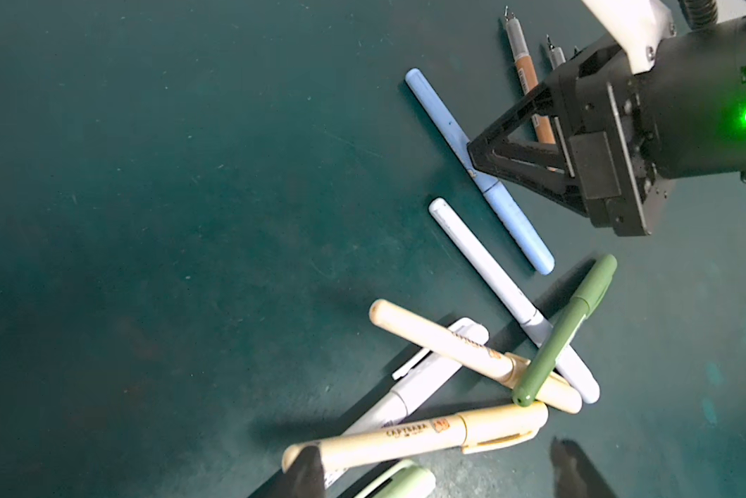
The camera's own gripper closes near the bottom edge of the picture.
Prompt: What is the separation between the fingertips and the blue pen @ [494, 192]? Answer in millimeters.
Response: The gap is 198 mm.

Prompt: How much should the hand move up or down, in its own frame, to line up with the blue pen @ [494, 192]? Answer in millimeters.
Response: Move the gripper 33 mm down.

